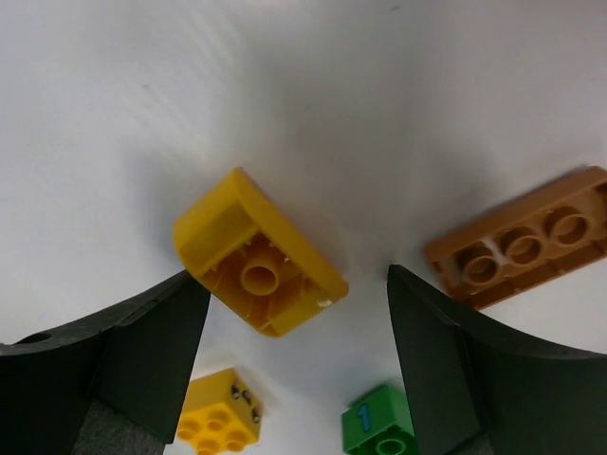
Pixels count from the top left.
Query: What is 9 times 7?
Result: Nine times seven is 63.
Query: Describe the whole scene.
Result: A pale, smooth surface holds several plastic toy bricks, with an upturned yellow one near the middle and an upturned brown one at the right. Another yellow brick and a green one sit along the bottom edge. Two black gripper fingers reach in from the lower corners.
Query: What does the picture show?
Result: It shows a few yellow, brown and green toy bricks on a whitish surface, with a gripper's dark fingers at the bottom.
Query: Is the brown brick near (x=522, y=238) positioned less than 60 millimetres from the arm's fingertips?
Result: No.
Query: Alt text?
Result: Toy building bricks on a pale surface, seen between two dark gripper fingers.
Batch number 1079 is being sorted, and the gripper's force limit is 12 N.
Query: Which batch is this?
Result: Batch 1079.
